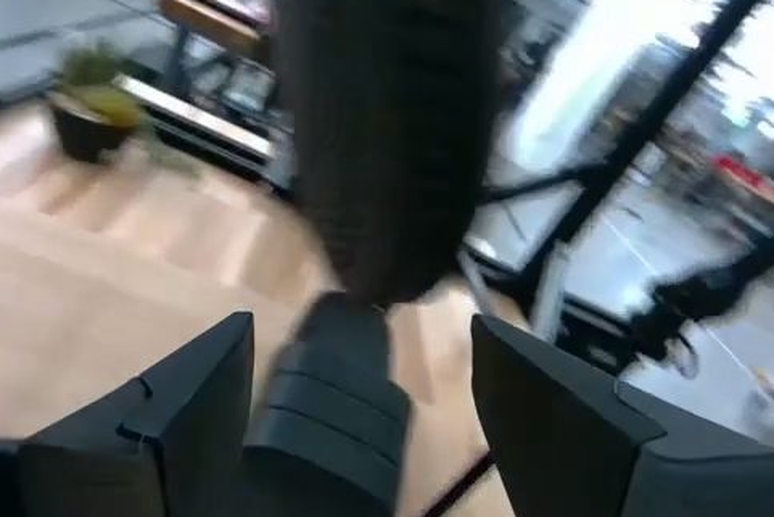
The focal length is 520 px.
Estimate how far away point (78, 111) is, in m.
0.559
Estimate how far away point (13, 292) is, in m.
0.343
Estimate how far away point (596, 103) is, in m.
4.038
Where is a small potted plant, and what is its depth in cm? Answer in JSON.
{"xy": [97, 113], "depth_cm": 56.9}
